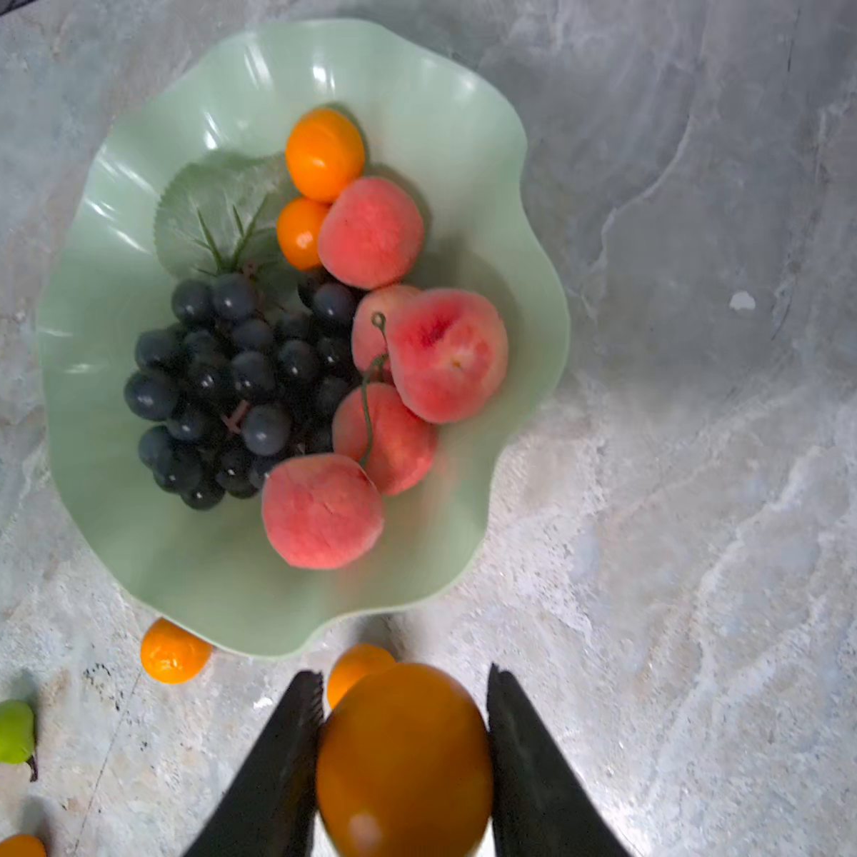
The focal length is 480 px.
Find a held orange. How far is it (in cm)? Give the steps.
Pixel: (404, 756)
Endpoints: (318, 760), (490, 760)
Span in the image = 490 − 318 = 172 px
Physical span ≈ 2.8 cm
Distance = focal length × physical span / span in the image = 480 × 2.8 / 172 = 7.8 cm
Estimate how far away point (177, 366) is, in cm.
18.7
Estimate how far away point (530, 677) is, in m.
0.20
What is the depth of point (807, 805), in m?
0.17
